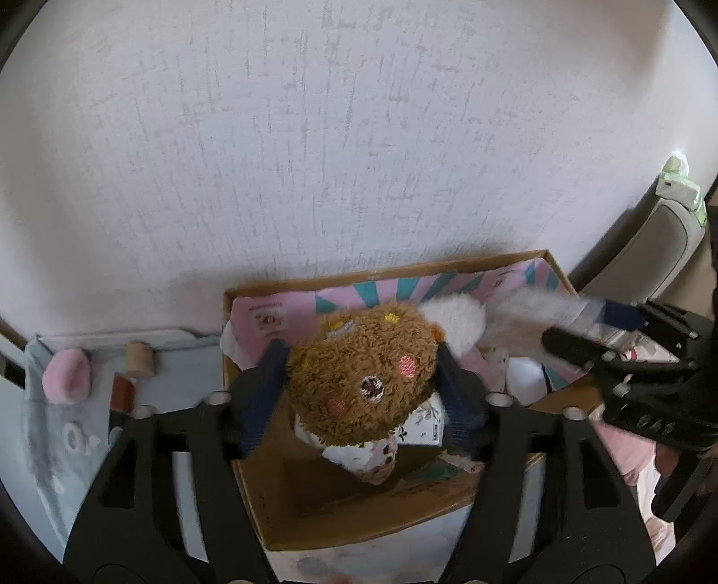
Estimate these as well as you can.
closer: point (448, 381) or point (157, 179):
point (448, 381)
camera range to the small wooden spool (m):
0.197
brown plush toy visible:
Yes
